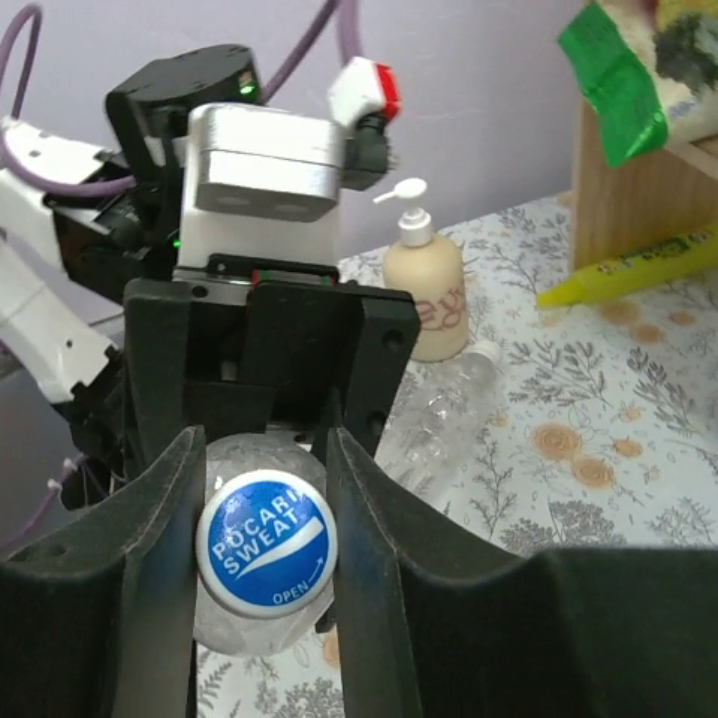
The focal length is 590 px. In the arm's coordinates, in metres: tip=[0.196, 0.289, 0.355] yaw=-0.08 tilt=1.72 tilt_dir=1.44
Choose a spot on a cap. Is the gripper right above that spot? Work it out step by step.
Cap: pixel (267, 537)
Going straight down, the gripper lands: below the picture
Error right in the picture ≈ 0.003 m
Error up in the picture ≈ -0.036 m (as if seen from straight overhead; perspective puts the point's pixel above the landing spot)
Picture right, in the arm's axes = (cos(yaw), sin(yaw)) = (cos(-0.08), sin(-0.08)) = (0.997, -0.080)
Picture up, in the arm's axes = (-sin(yaw), cos(yaw)) = (0.080, 0.997)
Move = error right * picture right + error up * picture up = 0.003 * (0.997, -0.080) + (-0.036) * (0.080, 0.997) = (0.000, -0.036) m
Target = tip + move = (0.196, 0.289) + (0.000, -0.036) = (0.196, 0.253) m
Distance to move = sqrt(0.000^2 + (-0.036)^2) = 0.036 m
Lined up (within 0.02 m)? 0.036 >= 0.02, so no
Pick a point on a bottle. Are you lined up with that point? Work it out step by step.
Bottle: pixel (422, 265)
Going straight down, the gripper lands: below the picture
Error right in the picture ≈ 0.083 m
Error up in the picture ≈ 0.376 m
Picture right, in the arm's axes = (cos(yaw), sin(yaw)) = (cos(-0.08), sin(-0.08)) = (0.997, -0.080)
Picture up, in the arm's axes = (-sin(yaw), cos(yaw)) = (0.080, 0.997)
Move = error right * picture right + error up * picture up = 0.083 * (0.997, -0.080) + 0.376 * (0.080, 0.997) = (0.113, 0.368) m
Target = tip + move = (0.196, 0.289) + (0.113, 0.368) = (0.309, 0.657) m
Distance to move = sqrt(0.113^2 + 0.368^2) = 0.385 m
Lined up (within 0.02 m)? 0.385 >= 0.02, so no
